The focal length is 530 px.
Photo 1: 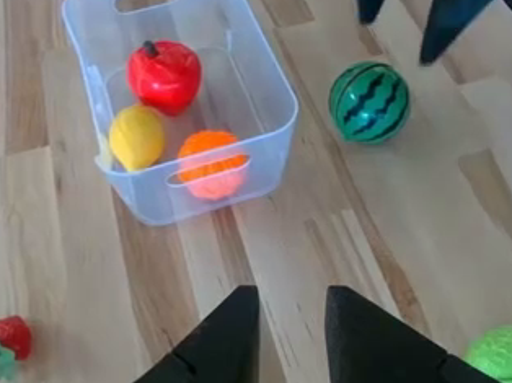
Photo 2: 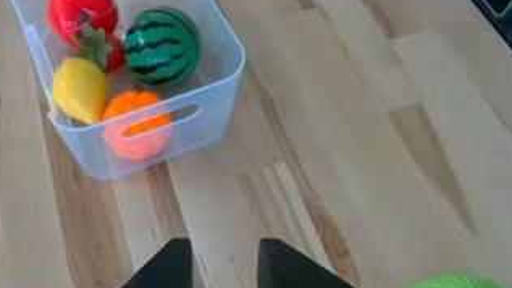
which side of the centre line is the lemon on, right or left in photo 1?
Left
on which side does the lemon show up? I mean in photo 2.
Left
